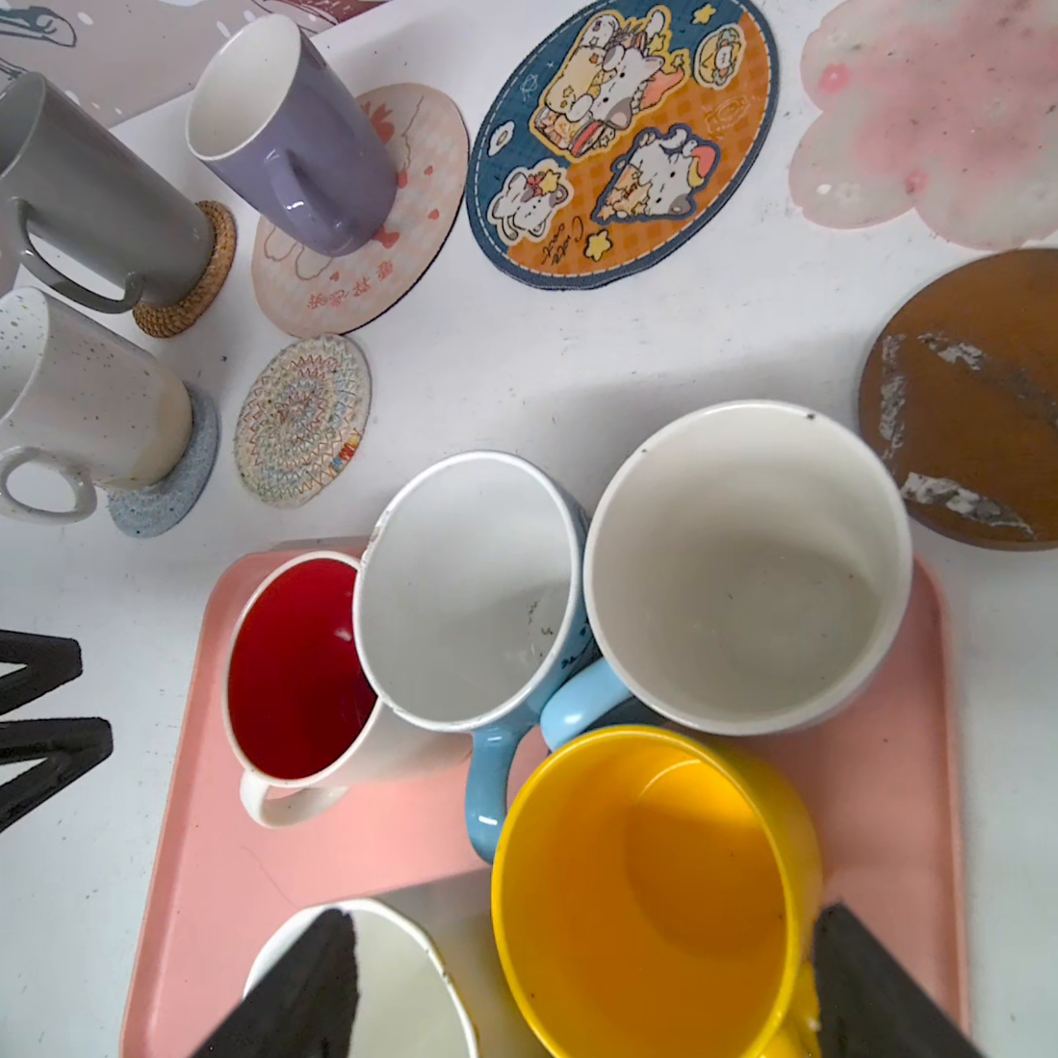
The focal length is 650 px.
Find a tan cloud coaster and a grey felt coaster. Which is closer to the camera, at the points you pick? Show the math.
Tan cloud coaster: at (160, 319), depth ≈ 48.5 cm
Grey felt coaster: at (154, 507), depth ≈ 43.4 cm
Depths: 43.4 < 48.5
Closer to the camera: grey felt coaster
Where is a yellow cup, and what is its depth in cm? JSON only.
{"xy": [660, 880], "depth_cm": 24.8}
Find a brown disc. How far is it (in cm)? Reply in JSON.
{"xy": [1040, 374], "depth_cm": 23.6}
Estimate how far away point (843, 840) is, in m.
0.23
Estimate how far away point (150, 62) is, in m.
0.58
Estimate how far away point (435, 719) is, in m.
0.19
